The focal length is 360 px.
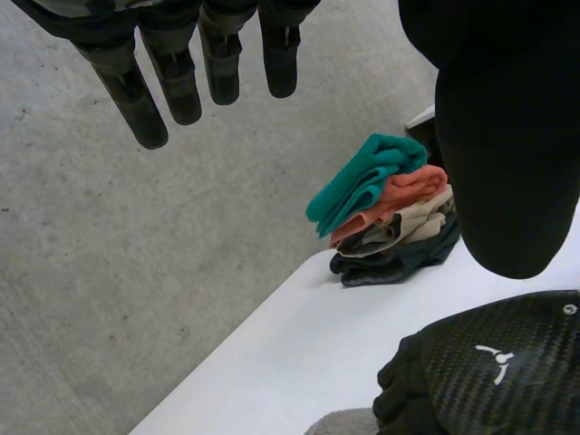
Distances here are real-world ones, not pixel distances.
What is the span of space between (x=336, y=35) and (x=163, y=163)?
3.462ft

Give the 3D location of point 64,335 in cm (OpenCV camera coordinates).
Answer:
(-37.4, 19.1, 58.3)

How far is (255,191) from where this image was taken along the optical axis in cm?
95.0

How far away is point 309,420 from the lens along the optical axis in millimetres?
404

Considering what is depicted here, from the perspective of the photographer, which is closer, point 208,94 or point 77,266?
point 77,266

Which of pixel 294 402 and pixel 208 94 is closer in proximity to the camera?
pixel 294 402

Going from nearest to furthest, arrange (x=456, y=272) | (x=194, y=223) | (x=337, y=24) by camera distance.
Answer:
(x=456, y=272) < (x=194, y=223) < (x=337, y=24)

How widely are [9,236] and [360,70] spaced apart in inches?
55.66

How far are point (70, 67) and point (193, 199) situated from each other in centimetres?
35.4

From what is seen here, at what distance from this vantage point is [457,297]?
47.4 centimetres

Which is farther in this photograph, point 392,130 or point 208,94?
point 392,130

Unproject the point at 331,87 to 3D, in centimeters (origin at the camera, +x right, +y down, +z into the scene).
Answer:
(15.3, -50.4, 134.4)

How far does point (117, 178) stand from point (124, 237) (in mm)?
121

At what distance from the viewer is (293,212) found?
3.388 ft

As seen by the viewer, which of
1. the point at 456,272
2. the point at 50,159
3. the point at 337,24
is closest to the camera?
the point at 456,272

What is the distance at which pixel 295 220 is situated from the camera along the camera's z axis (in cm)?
103.0

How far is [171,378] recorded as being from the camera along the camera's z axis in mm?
682

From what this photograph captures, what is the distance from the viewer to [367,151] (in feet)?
1.905

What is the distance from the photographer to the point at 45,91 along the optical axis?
656 mm

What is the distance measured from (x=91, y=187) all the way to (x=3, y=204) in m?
0.138

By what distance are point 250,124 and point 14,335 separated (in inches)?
28.06

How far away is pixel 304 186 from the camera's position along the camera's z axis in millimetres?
1097

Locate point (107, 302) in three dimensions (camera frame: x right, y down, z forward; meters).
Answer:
(-0.331, 0.148, 0.639)
